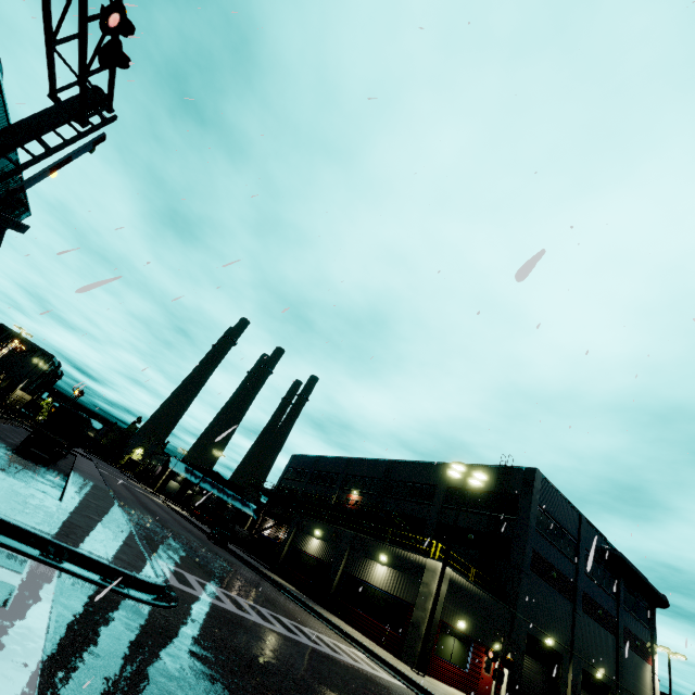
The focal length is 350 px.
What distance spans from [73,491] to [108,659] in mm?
12840

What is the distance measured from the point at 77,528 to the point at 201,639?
4.43 meters

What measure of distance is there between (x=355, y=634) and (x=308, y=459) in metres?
36.9

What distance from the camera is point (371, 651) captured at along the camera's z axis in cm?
1562

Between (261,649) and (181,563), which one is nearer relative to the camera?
(261,649)

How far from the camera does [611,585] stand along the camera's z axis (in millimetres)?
31547

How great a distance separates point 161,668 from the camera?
4852 mm

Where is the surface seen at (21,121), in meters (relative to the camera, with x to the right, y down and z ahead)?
(-7.82, -5.43, 8.33)

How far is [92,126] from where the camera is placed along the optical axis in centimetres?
977

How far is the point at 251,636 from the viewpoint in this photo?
8.72 meters

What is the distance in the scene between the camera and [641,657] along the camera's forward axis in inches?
1249

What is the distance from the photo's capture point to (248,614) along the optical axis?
10992 mm

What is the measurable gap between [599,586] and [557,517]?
847 centimetres

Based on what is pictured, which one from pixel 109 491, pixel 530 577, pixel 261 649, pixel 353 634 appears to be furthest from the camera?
pixel 530 577

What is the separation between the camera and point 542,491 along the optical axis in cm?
2767

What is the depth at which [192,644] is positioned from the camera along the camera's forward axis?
627 cm

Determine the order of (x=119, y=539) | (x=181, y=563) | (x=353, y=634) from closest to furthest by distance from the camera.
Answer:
(x=119, y=539)
(x=181, y=563)
(x=353, y=634)

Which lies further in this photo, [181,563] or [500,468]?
[500,468]

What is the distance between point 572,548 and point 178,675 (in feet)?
112

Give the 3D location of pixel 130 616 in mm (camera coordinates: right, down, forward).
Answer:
(-3753, 4656, 6020)

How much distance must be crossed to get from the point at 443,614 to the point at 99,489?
68.1 ft

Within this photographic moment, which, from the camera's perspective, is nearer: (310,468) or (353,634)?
(353,634)

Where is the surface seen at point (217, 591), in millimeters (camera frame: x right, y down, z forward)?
(-4440, 8342, 11891)
